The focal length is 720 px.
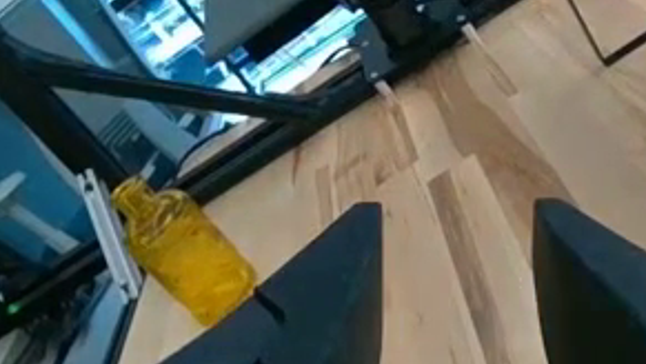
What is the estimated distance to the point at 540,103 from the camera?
55.2 centimetres

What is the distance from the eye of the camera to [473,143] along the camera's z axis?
0.569 metres

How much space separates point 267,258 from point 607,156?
308 millimetres

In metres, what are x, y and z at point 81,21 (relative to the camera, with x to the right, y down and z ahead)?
(-0.662, -0.447, 2.023)

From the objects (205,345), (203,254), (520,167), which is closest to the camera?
(205,345)

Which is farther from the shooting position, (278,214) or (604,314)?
(278,214)

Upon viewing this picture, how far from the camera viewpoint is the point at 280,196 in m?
0.724

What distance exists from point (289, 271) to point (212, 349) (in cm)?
1.7

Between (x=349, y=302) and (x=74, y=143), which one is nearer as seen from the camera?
(x=349, y=302)

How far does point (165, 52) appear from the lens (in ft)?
11.936

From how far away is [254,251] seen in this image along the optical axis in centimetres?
66.8

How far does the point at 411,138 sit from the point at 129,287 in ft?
1.062

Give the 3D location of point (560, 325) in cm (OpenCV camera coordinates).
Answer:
(3.0, 1.8, 9.0)

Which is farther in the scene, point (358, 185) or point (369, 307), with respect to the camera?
point (358, 185)

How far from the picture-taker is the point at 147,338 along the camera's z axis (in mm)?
665

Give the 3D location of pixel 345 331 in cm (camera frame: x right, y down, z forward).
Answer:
(0.2, 1.4, 7.0)

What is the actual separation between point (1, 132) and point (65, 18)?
159.6cm

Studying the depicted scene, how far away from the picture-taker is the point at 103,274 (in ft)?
2.867

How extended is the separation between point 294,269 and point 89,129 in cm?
76.2

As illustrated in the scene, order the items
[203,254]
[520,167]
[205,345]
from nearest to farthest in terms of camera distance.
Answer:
[205,345] < [520,167] < [203,254]

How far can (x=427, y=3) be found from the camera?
0.766 metres

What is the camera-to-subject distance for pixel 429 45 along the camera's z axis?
2.412ft

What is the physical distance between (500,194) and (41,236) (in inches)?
68.28
